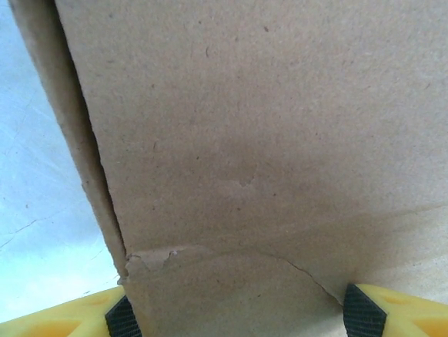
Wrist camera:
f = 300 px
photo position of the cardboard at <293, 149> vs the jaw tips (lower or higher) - Higher.
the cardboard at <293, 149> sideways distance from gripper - 1.2 centimeters to the right.
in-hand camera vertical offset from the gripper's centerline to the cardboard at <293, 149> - 4.8 centimeters up.
